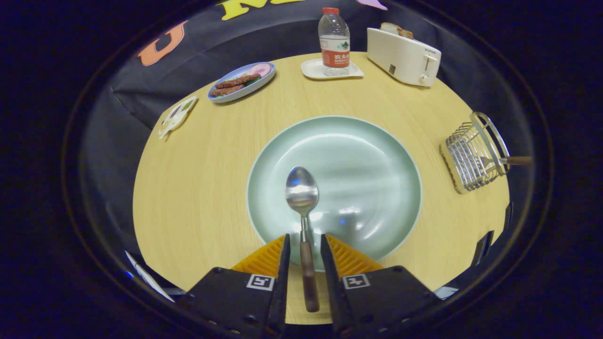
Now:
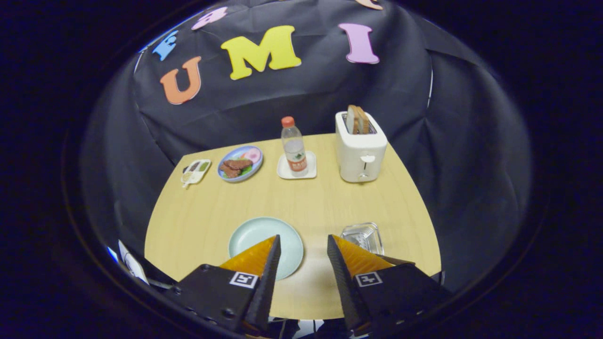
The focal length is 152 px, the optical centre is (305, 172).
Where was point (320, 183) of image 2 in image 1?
[373, 83]
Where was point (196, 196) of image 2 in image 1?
[179, 142]
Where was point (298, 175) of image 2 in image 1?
[339, 73]
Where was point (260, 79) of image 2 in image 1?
[259, 13]
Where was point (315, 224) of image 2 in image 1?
[398, 127]
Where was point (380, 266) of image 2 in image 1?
on the gripper
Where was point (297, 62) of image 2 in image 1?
out of view
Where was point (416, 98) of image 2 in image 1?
out of view
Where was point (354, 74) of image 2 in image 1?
out of view
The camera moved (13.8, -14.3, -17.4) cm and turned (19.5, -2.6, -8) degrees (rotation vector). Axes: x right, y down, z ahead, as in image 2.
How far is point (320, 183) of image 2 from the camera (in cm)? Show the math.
In image 1: (373, 83)
Lens distortion: too large to triangulate
Depth by eye ≈ 47.7 cm
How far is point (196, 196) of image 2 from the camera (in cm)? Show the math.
In image 1: (179, 142)
Lens distortion: too large to triangulate
Depth by eye ≈ 48.7 cm
